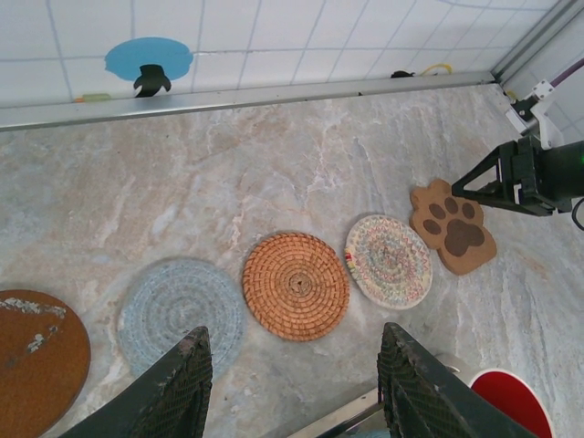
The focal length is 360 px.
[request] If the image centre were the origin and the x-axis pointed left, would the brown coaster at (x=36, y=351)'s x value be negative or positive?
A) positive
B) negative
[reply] A) positive
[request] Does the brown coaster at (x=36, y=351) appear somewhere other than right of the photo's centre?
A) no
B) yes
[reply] B) yes
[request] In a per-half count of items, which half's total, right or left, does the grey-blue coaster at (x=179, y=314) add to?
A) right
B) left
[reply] B) left
